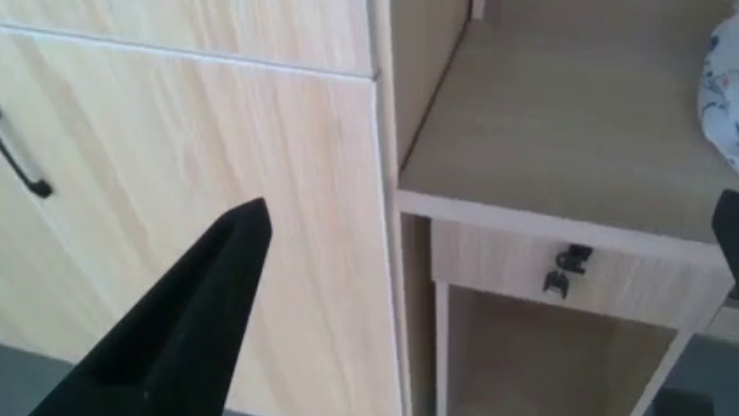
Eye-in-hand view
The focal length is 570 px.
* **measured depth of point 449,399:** 32.1 inches.
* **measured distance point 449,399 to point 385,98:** 20.5 inches.
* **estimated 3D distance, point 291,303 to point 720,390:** 32.0 inches.
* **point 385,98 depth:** 18.2 inches.
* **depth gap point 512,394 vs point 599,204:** 17.1 inches.
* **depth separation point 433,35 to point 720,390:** 16.2 inches.
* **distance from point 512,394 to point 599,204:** 21.0 inches.
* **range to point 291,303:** 26.8 inches.
